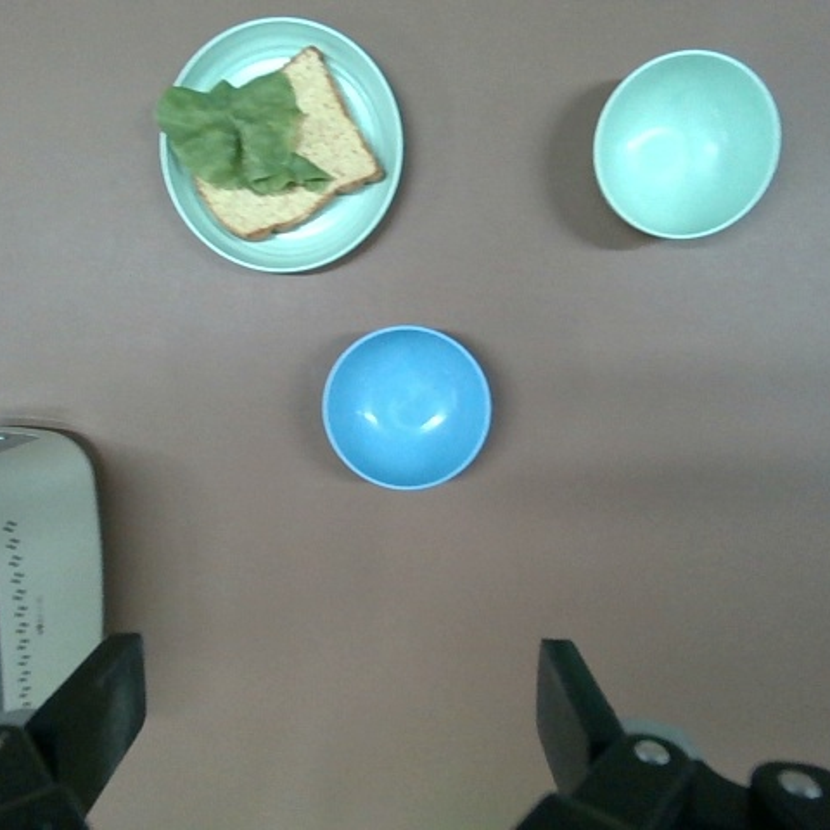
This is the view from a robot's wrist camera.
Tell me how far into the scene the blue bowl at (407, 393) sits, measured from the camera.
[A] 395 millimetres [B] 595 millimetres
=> B
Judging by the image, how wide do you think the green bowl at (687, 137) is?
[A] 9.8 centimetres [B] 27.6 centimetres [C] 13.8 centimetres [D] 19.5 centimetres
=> C
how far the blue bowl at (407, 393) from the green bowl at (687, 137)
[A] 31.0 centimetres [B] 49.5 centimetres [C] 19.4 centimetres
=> A
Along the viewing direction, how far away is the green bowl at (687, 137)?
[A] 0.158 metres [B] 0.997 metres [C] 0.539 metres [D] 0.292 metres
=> C
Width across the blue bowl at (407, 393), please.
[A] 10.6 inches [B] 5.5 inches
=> B
